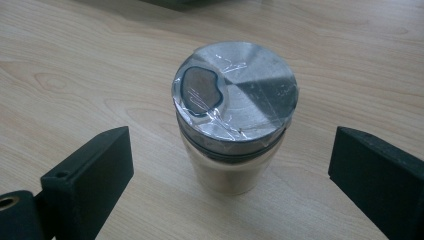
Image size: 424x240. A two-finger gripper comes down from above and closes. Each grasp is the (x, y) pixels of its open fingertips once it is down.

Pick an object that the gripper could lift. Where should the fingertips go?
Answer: [[163, 115], [303, 125]]

